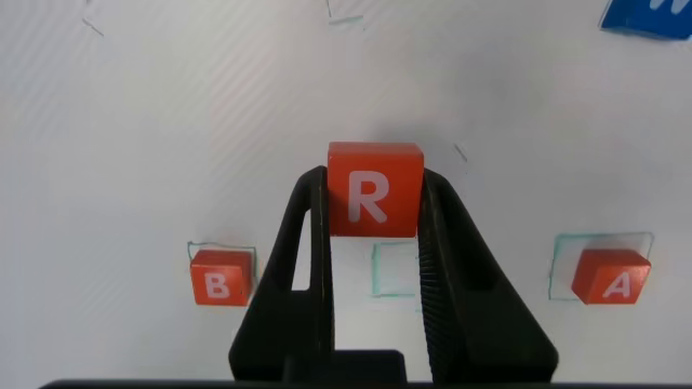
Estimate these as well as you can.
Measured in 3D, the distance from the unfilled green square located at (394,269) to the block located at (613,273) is 0.122 m.
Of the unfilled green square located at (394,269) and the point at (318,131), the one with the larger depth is the unfilled green square located at (394,269).
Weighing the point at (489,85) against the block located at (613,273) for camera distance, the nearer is the point at (489,85).
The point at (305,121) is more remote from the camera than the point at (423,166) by 0.068 m.
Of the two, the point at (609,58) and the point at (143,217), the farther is the point at (143,217).
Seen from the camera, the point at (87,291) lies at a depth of 0.216 m.
